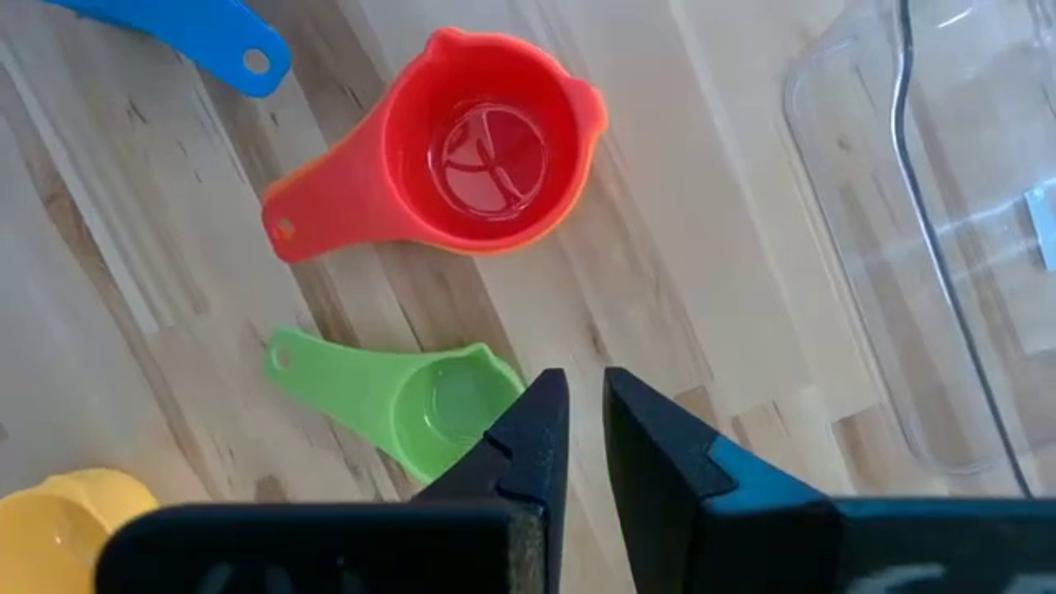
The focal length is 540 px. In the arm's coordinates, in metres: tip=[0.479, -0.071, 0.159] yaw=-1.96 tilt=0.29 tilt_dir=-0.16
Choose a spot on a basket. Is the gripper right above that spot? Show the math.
Basket: at (924, 248)
Where the gripper would land: (580, 313)
Gap right in the picture ≈ 0.170 m
Gap up in the picture ≈ 0.034 m
Picture right, in the arm's axes = (cos(yaw), sin(yaw)) = (cos(-1.96), sin(-1.96)) = (-0.379, -0.925)
Picture up, in the arm's axes = (-sin(yaw), cos(yaw)) = (0.925, -0.379)
Move = gap right × picture right + gap up × picture up = 0.170 × (-0.379, -0.925) + 0.034 × (0.925, -0.379) = (-0.033, -0.170) m
New position = tip + move = (0.479, -0.071) + (-0.033, -0.170) = (0.446, -0.241) m
Distance to move = √((-0.033)² + (-0.170)²) = 0.173 m
Lined up (within 0.02 m)? 0.173 ≥ 0.02, so no
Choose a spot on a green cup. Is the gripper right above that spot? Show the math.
Green cup: at (414, 405)
Where the gripper would land: (580, 313)
Gap right in the picture ≈ -0.079 m
Gap up in the picture ≈ -0.043 m
Picture right, in the arm's axes = (cos(yaw), sin(yaw)) = (cos(-1.96), sin(-1.96)) = (-0.379, -0.925)
Picture up, in the arm's axes = (-sin(yaw), cos(yaw)) = (0.925, -0.379)
Move = gap right × picture right + gap up × picture up = -0.079 × (-0.379, -0.925) + (-0.043) × (0.925, -0.379) = (-0.010, 0.089) m
New position = tip + move = (0.479, -0.071) + (-0.010, 0.089) = (0.469, 0.018) m
Distance to move = √((-0.010)² + 0.089²) = 0.090 m
Lined up (within 0.02 m)? 0.090 ≥ 0.02, so no
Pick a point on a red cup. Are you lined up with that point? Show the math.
Red cup: at (487, 165)
Where the gripper would land: (580, 313)
Gap right in the picture ≈ -0.045 m
Gap up in the picture ≈ 0.071 m
Picture right, in the arm's axes = (cos(yaw), sin(yaw)) = (cos(-1.96), sin(-1.96)) = (-0.379, -0.925)
Picture up, in the arm's axes = (-sin(yaw), cos(yaw)) = (0.925, -0.379)
Move = gap right × picture right + gap up × picture up = -0.045 × (-0.379, -0.925) + 0.071 × (0.925, -0.379) = (0.083, 0.015) m
New position = tip + move = (0.479, -0.071) + (0.083, 0.015) = (0.562, -0.056) m
Distance to move = √(0.083² + 0.015²) = 0.084 m
Lined up (within 0.02 m)? 0.084 ≥ 0.02, so no
